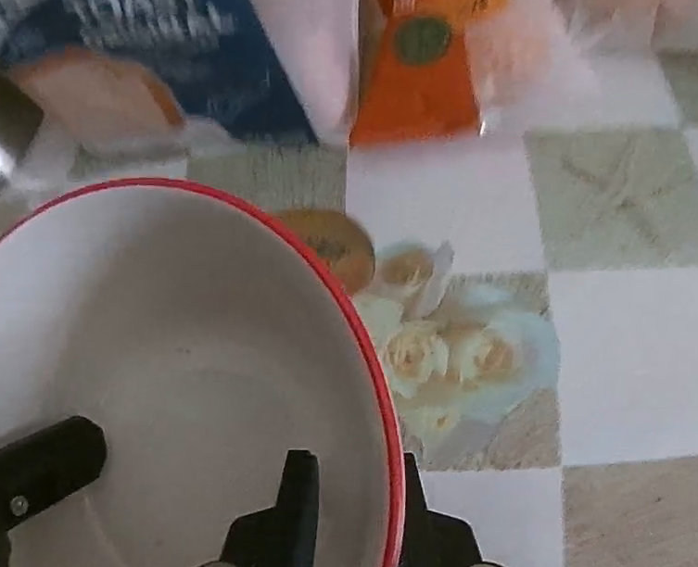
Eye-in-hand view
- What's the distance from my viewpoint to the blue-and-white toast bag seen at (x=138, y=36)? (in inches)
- Looks like 6.2 inches.
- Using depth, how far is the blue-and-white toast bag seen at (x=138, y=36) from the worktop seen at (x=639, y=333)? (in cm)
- 18.2 centimetres
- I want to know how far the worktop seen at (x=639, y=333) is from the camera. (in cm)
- Roughly 16.3 centimetres from the viewpoint.
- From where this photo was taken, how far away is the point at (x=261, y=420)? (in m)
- About 0.141 metres.
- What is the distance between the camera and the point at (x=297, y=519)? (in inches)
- It's about 3.5 inches away.
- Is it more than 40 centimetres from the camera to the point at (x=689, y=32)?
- nope
